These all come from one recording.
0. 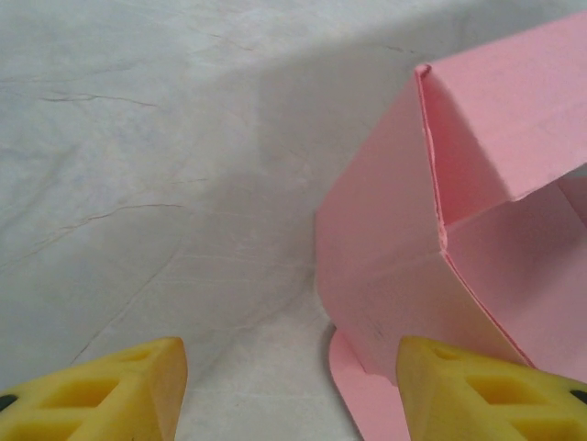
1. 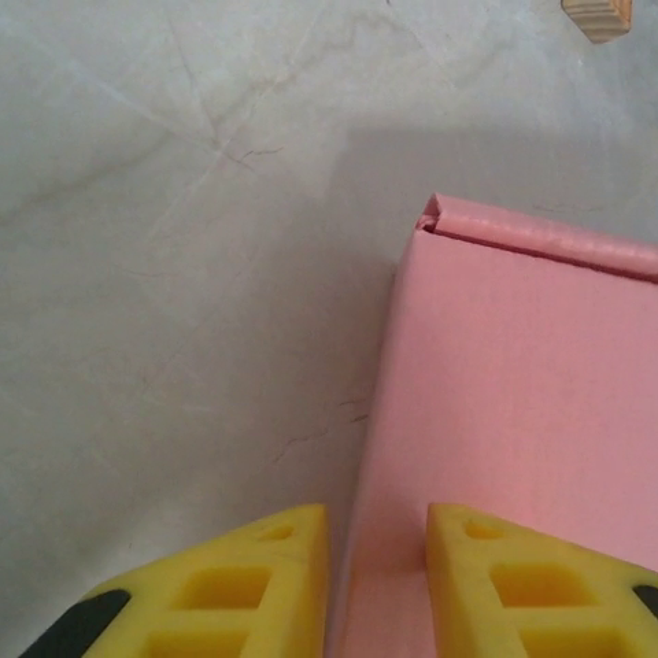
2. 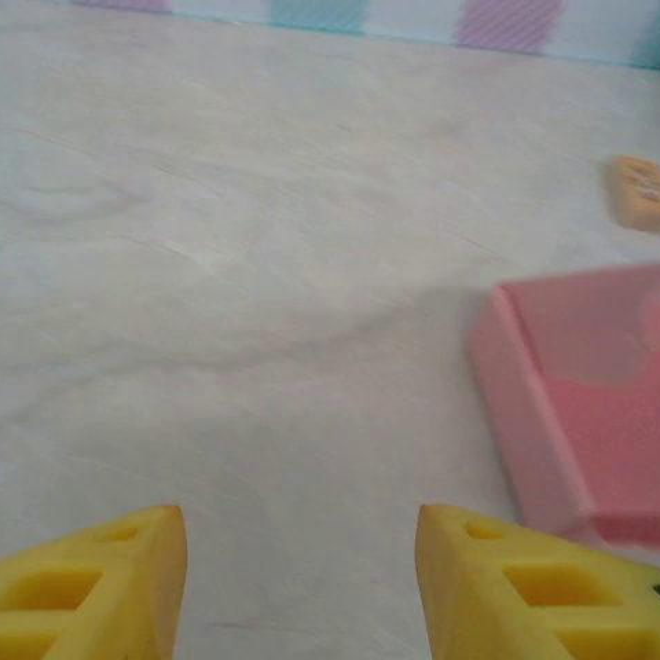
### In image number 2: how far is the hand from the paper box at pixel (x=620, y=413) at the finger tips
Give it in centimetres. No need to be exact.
22

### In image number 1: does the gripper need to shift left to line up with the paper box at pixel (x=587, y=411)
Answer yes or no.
No.

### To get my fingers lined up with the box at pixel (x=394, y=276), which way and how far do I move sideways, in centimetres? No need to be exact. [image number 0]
right: 3

